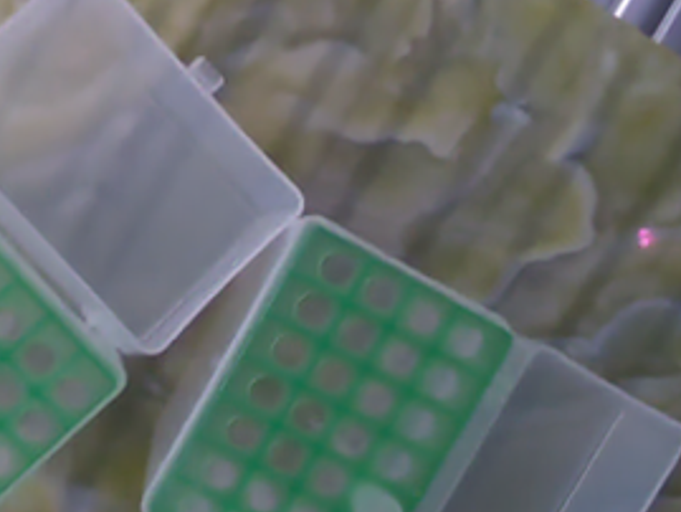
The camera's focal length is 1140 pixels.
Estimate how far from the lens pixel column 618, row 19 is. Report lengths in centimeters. 55.6 centimeters
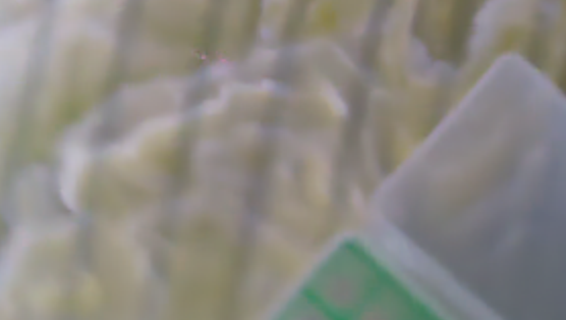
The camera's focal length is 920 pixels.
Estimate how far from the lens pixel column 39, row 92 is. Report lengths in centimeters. 48.2 centimeters
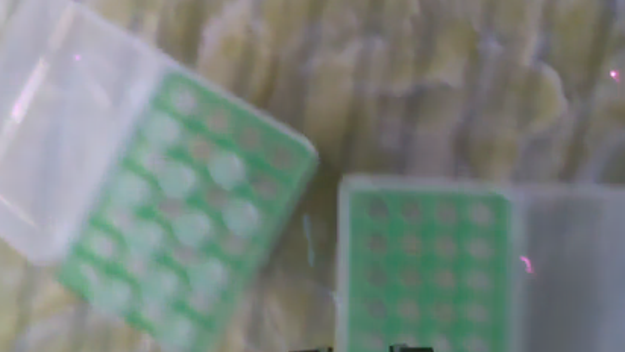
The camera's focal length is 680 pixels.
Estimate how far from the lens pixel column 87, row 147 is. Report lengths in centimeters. 49.2 centimeters
